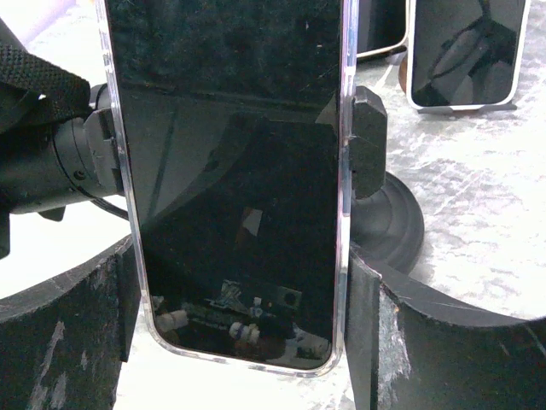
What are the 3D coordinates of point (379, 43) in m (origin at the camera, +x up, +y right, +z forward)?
(0.144, 0.094, 0.331)

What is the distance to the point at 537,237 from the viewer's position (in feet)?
0.81

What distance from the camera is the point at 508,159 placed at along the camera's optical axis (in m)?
0.28

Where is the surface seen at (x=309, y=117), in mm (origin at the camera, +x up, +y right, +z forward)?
(24, 10, 101)

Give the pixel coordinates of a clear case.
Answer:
(346, 171)

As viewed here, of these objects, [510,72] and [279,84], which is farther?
[510,72]

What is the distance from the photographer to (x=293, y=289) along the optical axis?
11.9 cm

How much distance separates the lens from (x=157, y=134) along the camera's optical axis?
0.352ft

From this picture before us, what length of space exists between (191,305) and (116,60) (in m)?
0.08

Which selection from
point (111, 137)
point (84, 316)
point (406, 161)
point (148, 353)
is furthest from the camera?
point (406, 161)

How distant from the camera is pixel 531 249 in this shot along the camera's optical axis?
0.24 m

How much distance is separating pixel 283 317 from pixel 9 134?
156mm

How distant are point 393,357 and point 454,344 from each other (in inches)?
1.22

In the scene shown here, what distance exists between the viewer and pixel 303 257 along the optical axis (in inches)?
4.54

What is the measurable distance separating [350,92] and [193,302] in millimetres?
84

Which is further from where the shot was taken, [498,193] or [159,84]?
[498,193]

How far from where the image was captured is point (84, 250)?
1.025 ft

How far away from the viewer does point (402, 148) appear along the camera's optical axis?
0.995 feet
